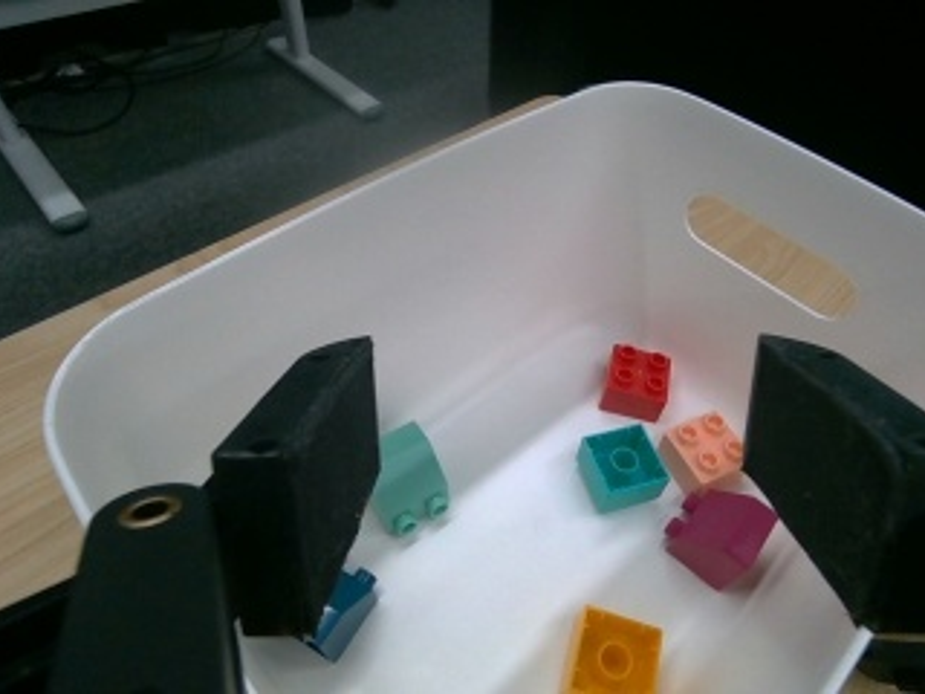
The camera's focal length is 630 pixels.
Input: The magenta brick at <718, 533> width?
A) 0.079 m B) 0.008 m C) 0.018 m D) 0.037 m
Output: D
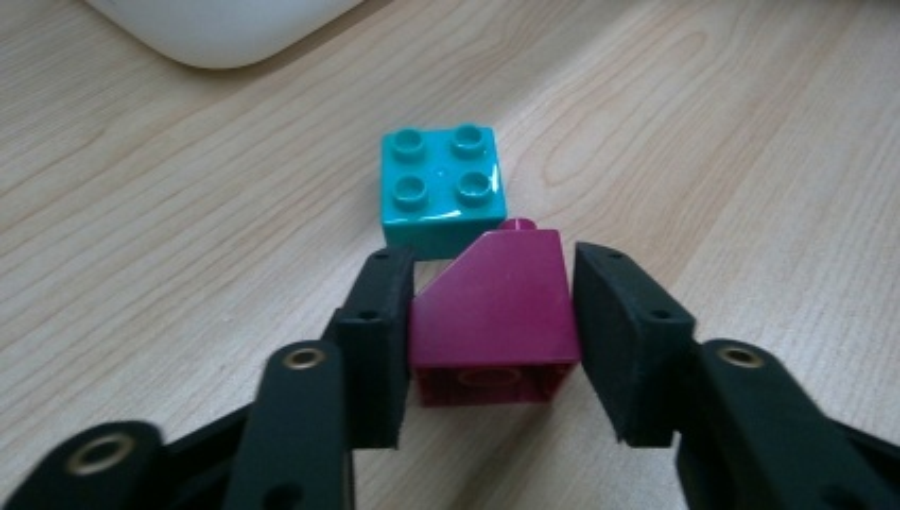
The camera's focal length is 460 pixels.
Input: The magenta sloped block width?
A) 0.027 m B) 0.017 m
Output: A
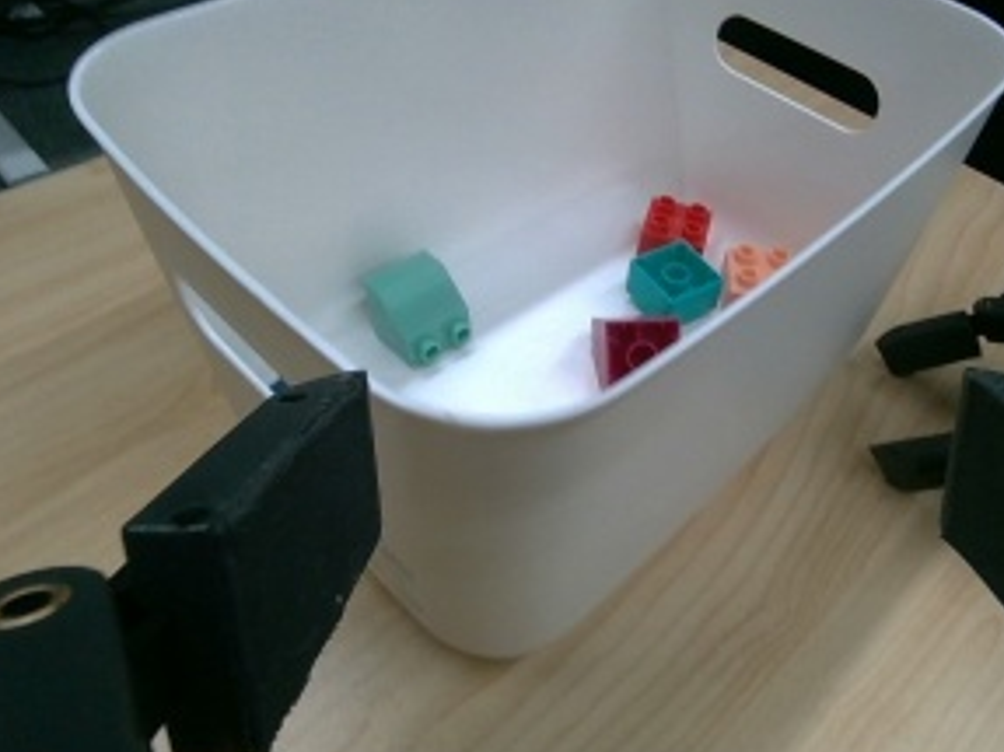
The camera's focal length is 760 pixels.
Input: The small teal four-stud plastic brick at <414, 302> width?
A) 0.005 m B) 0.020 m C) 0.038 m D) 0.010 m
Output: C
